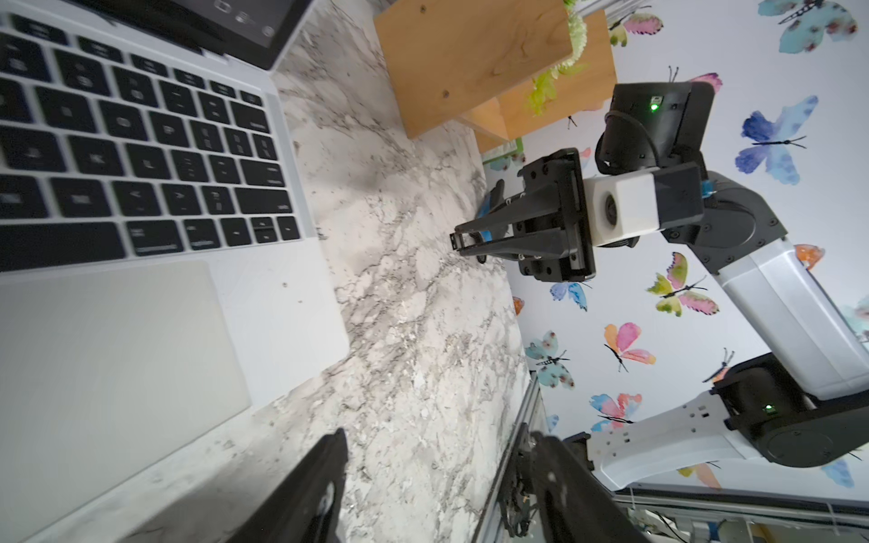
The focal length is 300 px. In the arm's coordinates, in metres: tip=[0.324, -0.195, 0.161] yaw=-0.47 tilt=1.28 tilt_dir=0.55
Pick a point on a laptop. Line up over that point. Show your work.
Laptop: pixel (170, 315)
Going straight down, the gripper lands at: (195, 450)
Offset right in the image ~ -0.036 m
Offset up in the image ~ 0.058 m
Image right, in the arm's axes = (cos(yaw), sin(yaw)) = (cos(-0.47), sin(-0.47)) = (0.892, -0.453)
Image up, in the arm's axes = (-sin(yaw), cos(yaw)) = (0.453, 0.892)
Move = offset right * image right + offset up * image up = -0.036 * (0.892, -0.453) + 0.058 * (0.453, 0.892) = (-0.006, 0.068) m
Goal = tip + move = (0.324, -0.195) + (-0.006, 0.068) = (0.318, -0.127) m
Distance to move = sqrt((-0.006)**2 + 0.068**2) = 0.068 m
Lined up already (within 0.02 m)? 0.068 >= 0.02, so no
